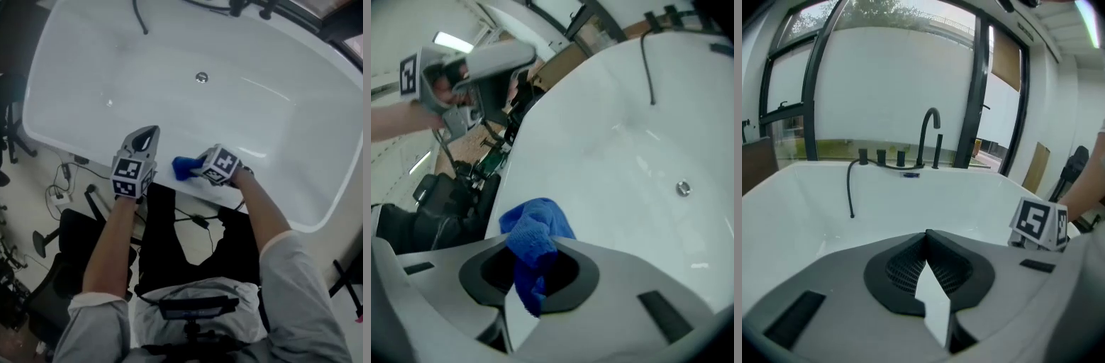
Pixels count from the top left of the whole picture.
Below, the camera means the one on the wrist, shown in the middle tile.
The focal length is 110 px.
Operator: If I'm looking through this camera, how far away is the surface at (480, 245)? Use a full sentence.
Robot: The photo places the surface at (480, 245) at a depth of 63 mm.
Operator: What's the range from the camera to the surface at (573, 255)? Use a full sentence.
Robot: From the viewpoint of this photo, the surface at (573, 255) is 67 mm away.
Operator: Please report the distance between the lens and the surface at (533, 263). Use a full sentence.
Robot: The distance from the camera to the surface at (533, 263) comes out to 69 mm.
